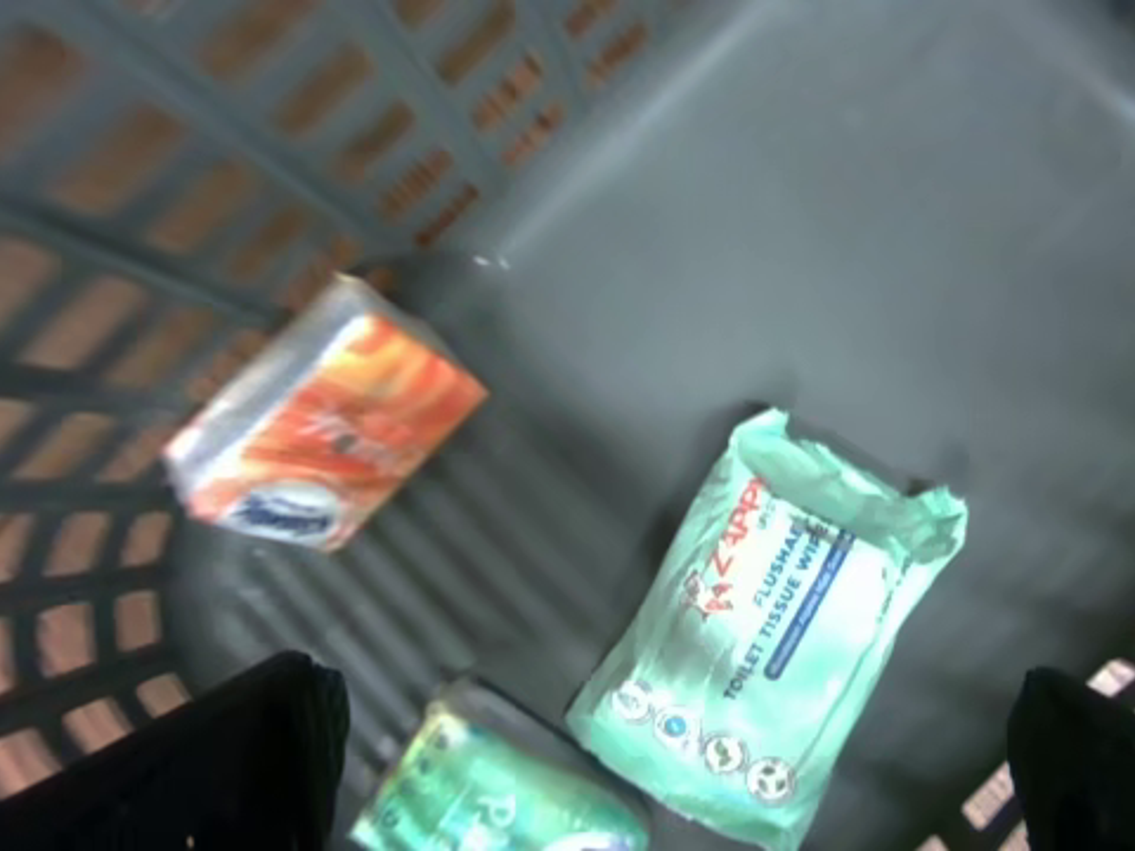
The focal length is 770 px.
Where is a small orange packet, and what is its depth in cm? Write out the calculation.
Location: (313, 436)
Endpoints: (222, 526), (421, 327)
Apparent span = √((421 - 222)² + (526 - 327)²) = 281 px
Actual span ≈ 7.7 cm
Depth = focal length · actual span / apparent span = 770 · 7.7 / 281 = 21.1 cm
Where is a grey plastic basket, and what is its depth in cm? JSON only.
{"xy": [906, 216], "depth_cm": 25.3}
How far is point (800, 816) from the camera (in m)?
0.222
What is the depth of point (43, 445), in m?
0.181
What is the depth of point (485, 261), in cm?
25.4
